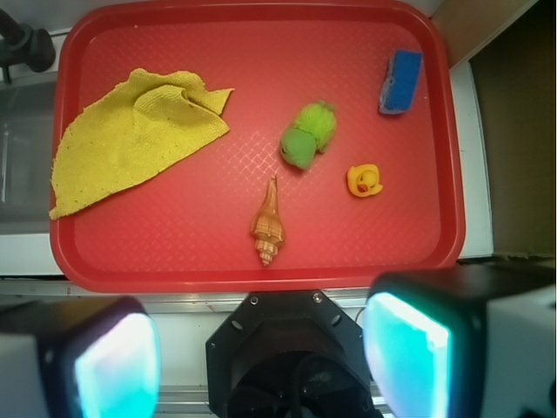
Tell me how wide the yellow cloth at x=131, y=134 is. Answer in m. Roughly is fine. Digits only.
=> 0.09
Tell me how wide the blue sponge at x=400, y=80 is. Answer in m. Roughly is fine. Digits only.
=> 0.03
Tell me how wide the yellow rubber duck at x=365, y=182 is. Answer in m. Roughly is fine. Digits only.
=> 0.03
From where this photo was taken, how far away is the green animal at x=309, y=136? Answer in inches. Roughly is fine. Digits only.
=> 10
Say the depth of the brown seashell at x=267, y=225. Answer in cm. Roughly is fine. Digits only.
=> 26
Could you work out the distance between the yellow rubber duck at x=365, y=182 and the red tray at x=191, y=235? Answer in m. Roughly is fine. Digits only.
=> 0.17
